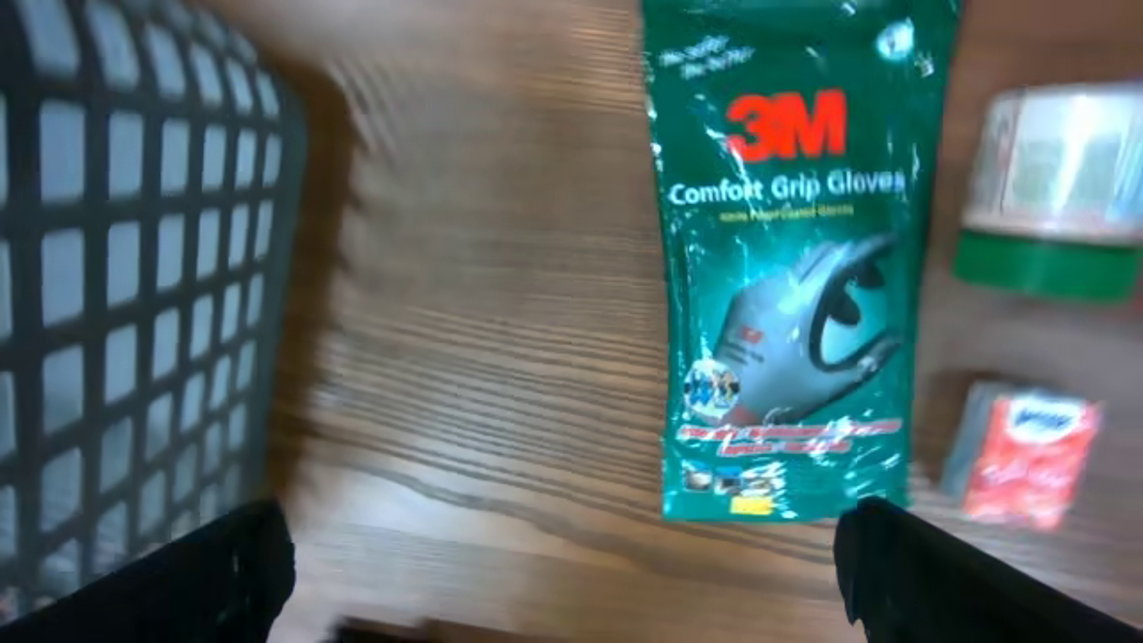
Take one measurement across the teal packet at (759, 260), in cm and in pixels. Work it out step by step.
Actual span ≈ 12.8 cm
Edge pixels: (665, 260), (922, 260)
Span in pixels = 922 − 665 = 257 px
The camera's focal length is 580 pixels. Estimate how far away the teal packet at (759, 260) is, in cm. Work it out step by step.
Depth = focal length × actual span ÷ span in pixels = 580 × 12.8 ÷ 257 = 28.9 cm
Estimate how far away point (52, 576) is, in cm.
19.2
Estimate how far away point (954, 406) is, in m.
0.319
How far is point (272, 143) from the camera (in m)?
0.262
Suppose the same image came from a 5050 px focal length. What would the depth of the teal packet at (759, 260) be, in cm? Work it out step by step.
Depth = focal length × actual span ÷ span in pixels = 5050 × 12.8 ÷ 257 = 251.5 cm
